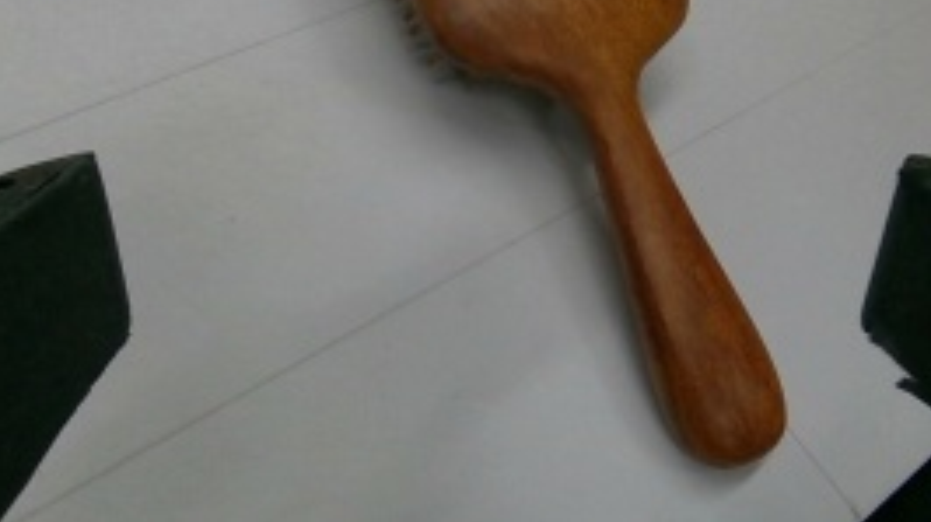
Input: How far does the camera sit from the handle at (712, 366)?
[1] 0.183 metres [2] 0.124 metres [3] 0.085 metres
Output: 1
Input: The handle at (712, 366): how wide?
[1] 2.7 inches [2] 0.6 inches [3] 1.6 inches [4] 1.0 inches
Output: 4
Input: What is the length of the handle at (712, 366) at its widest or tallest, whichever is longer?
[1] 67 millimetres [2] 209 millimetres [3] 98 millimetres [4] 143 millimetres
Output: 3
